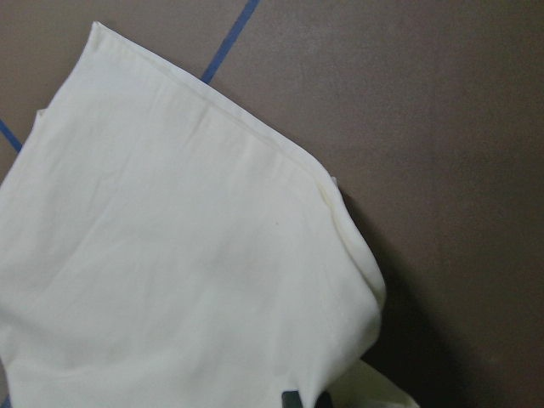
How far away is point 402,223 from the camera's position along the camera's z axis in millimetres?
240

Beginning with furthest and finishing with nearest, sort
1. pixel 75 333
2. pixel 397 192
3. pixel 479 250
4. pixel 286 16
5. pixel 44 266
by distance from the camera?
pixel 44 266 → pixel 75 333 → pixel 286 16 → pixel 397 192 → pixel 479 250

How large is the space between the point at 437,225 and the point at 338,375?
0.11 m

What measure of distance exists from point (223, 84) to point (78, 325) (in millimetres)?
232

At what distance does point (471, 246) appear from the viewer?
0.728ft

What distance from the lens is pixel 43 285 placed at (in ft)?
1.15

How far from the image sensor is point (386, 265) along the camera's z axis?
0.24 m

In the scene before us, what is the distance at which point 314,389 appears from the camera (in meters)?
0.16

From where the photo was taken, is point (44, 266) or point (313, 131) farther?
point (44, 266)

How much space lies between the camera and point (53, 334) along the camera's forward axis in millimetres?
336

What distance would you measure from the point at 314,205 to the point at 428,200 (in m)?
0.07

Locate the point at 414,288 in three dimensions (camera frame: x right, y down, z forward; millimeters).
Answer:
(83, 51, 232)

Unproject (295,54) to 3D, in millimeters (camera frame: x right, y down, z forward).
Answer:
(16, -109, 289)

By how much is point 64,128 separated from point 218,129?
184 mm

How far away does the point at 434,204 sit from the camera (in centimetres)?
23.3

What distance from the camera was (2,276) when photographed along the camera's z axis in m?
0.37

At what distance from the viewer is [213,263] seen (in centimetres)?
28.3

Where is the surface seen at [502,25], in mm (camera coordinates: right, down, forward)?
(135, -105, 230)

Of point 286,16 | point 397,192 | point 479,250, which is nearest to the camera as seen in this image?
point 479,250

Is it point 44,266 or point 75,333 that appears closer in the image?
point 75,333

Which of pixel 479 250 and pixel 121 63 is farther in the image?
pixel 121 63

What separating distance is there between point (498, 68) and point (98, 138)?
0.32 meters

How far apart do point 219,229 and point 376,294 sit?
0.405 feet
